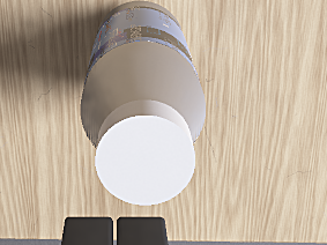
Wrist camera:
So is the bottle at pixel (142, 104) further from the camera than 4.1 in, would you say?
yes

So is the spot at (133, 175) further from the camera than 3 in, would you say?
yes

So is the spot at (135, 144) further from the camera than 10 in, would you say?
no

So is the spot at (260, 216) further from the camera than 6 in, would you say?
yes

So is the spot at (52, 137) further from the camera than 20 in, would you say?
no

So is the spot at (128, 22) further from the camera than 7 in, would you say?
yes

